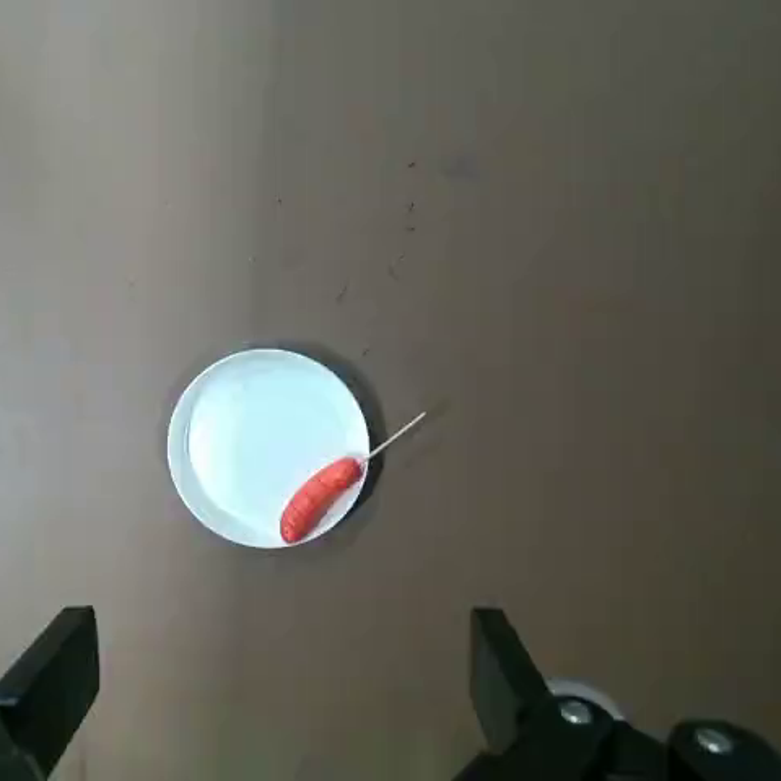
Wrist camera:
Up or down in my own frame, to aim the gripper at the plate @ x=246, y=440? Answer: down
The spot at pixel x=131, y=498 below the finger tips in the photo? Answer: no
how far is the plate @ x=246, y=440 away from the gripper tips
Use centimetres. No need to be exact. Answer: 44 centimeters
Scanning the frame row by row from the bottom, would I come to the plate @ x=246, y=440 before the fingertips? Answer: no
